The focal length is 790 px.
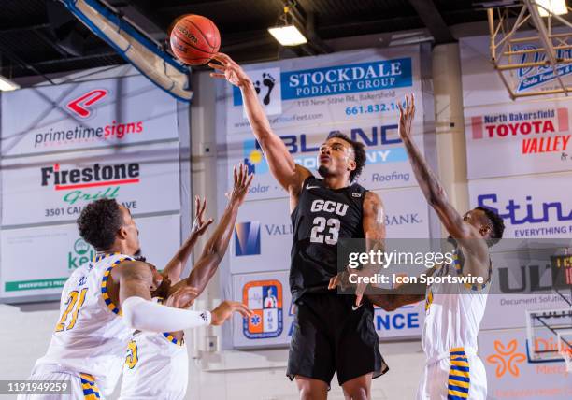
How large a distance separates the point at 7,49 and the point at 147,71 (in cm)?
298

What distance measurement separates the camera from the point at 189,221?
10836 millimetres

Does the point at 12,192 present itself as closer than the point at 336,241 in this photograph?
No

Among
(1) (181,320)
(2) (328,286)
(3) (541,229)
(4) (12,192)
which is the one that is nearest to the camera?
(1) (181,320)

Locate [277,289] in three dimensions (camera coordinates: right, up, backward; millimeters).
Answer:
(-115, -1160, -10266)

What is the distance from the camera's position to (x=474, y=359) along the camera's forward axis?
538 centimetres

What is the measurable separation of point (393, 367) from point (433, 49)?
4.29m

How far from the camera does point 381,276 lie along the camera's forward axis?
5707 millimetres

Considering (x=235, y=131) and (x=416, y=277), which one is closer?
(x=416, y=277)

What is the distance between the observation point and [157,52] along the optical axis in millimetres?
10711

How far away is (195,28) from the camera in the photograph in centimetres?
650

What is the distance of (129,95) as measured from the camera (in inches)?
455

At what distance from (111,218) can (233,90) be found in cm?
667

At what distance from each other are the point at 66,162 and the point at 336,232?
7.17 metres

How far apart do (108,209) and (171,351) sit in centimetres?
150

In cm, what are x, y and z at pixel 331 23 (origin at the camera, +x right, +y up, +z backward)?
(64, 249, -1118)

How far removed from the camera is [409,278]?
234 inches

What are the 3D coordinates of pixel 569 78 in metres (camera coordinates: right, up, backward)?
(3.60, 1.54, -10.03)

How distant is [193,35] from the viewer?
6.46 metres

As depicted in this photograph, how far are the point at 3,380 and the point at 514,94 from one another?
25.8 feet

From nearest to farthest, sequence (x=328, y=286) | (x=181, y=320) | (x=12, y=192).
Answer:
(x=181, y=320) < (x=328, y=286) < (x=12, y=192)

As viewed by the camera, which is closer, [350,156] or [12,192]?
[350,156]

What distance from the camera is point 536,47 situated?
33.5ft
